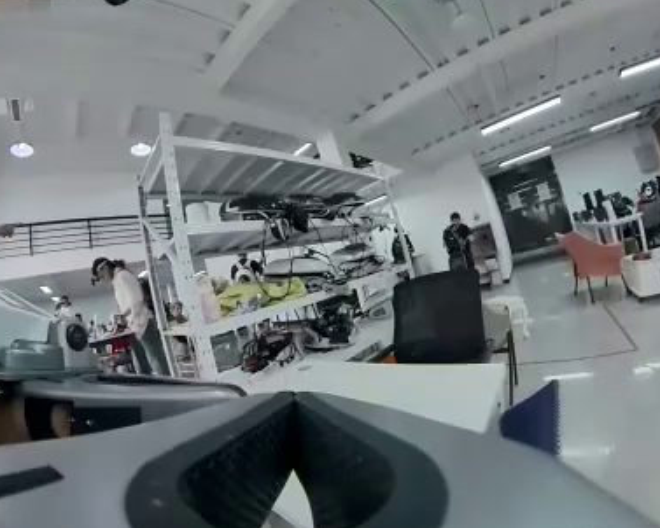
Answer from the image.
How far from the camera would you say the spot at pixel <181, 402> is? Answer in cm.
9.9 centimeters.
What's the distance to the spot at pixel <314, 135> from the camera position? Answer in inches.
Close to 110.6 inches.
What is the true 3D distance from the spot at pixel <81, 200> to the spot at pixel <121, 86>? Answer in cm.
~616.6 centimeters
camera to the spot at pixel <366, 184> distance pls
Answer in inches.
Maybe 100.2 inches.
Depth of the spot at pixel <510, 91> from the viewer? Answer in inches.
The camera is 120.6 inches from the spot at pixel <510, 91>.
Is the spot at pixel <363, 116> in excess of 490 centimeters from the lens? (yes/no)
no
